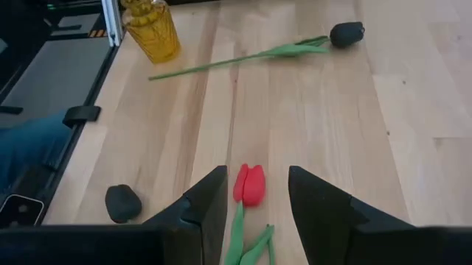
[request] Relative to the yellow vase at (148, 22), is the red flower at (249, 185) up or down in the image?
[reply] down
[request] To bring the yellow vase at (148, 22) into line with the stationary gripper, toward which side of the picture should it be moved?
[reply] right
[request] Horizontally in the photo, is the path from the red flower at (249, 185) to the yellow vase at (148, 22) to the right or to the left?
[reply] left
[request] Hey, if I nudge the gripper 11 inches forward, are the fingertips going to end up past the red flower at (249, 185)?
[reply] yes
